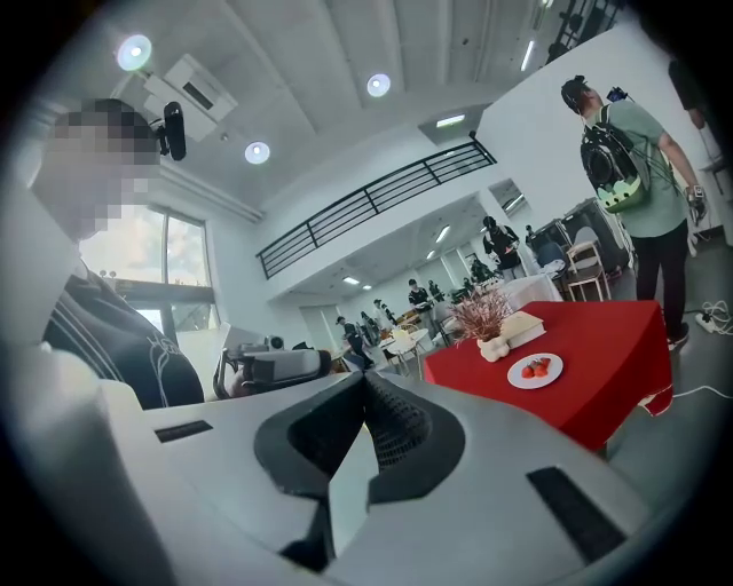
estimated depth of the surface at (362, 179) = 11.6 ft
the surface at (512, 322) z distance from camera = 1.9 ft
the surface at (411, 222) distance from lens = 10.6 ft
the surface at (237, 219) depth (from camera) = 12.1 ft
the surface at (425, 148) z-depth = 11.0 ft
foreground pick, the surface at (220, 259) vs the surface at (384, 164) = the surface at (220, 259)
